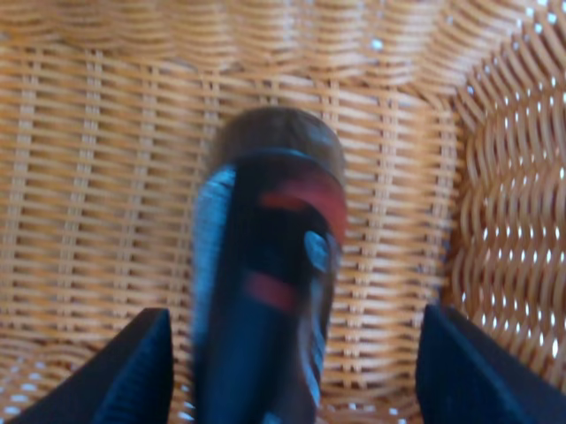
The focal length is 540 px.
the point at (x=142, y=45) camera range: 19.3 cm.
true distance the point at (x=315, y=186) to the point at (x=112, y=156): 9.9 cm.
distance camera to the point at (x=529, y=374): 8.8 cm.
